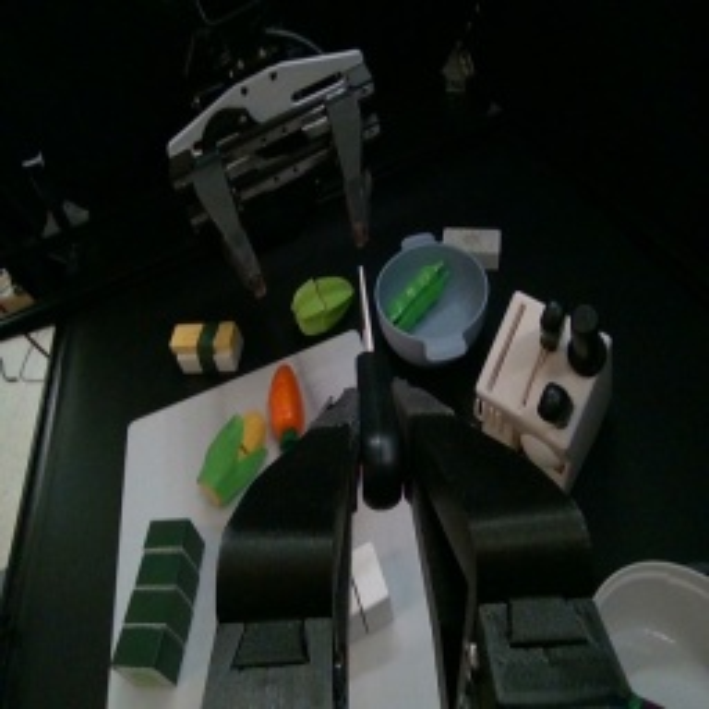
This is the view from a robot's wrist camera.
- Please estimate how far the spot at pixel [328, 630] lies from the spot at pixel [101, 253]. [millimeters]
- Estimated: 813mm.
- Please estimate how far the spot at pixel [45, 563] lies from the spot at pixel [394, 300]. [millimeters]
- Estimated: 418mm.
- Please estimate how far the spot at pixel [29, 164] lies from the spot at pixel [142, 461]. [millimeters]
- Estimated: 501mm.
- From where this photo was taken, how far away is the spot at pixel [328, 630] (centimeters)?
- About 7.0cm from the camera.
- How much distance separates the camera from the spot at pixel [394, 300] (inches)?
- Roughly 20.5in from the viewpoint.
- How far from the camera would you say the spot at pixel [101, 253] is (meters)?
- Approximately 0.739m.
